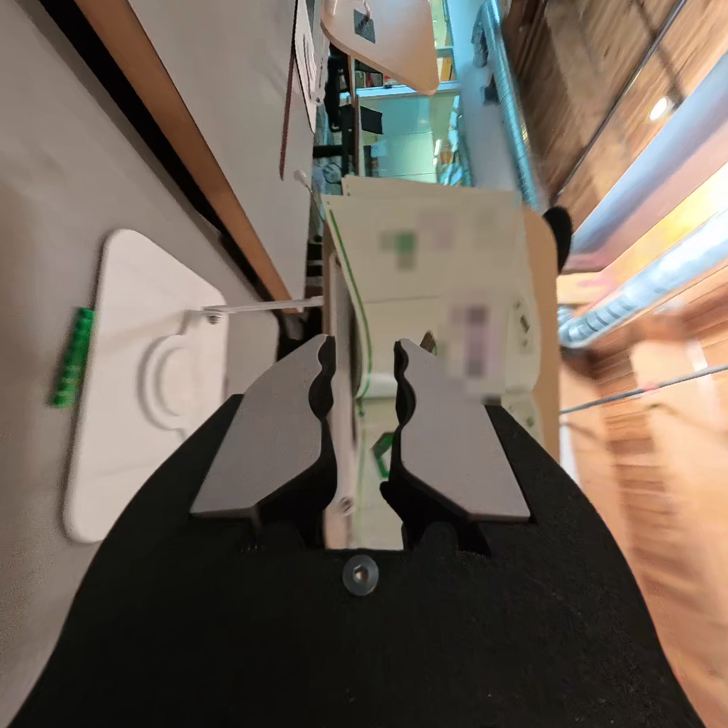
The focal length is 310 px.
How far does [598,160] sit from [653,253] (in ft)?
5.32

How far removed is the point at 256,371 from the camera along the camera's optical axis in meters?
0.48

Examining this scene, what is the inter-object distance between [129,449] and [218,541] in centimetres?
23.2

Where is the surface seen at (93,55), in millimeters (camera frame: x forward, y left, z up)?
(212, 188, 214)

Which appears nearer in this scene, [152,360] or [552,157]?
[152,360]

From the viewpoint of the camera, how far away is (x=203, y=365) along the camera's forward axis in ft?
1.06

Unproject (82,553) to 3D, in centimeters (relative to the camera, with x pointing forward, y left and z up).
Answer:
(19.8, 18.3, -12.3)

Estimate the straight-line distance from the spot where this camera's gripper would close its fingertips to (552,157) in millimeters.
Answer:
5857

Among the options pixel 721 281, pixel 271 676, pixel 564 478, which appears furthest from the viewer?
pixel 721 281

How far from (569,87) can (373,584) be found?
5272mm

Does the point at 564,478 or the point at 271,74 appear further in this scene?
the point at 271,74

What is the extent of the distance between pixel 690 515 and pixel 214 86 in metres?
3.37

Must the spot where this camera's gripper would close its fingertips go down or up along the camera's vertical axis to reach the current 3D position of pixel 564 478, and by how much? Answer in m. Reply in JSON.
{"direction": "down", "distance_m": 0.036}

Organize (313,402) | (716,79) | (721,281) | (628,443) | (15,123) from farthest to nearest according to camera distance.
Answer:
(628,443) > (721,281) > (716,79) > (15,123) > (313,402)

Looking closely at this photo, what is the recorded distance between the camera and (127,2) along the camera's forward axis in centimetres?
18.2

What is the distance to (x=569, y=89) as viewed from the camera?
3.49 m

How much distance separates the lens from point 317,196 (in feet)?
14.82

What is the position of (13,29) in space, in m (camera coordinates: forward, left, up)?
(0.165, 0.190, 0.181)

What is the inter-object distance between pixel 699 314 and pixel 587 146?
7.005ft

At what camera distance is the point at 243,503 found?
0.207 ft

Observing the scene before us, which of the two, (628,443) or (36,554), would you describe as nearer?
(36,554)

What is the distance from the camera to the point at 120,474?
223 mm

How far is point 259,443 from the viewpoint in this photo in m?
0.08

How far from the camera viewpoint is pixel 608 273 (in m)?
2.65

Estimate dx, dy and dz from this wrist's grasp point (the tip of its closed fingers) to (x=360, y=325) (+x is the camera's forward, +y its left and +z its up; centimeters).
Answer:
(6.7, 0.3, 1.7)

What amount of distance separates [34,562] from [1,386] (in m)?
0.10

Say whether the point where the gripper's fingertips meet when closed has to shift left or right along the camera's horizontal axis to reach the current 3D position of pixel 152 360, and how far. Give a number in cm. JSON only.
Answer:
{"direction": "left", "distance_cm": 17.3}
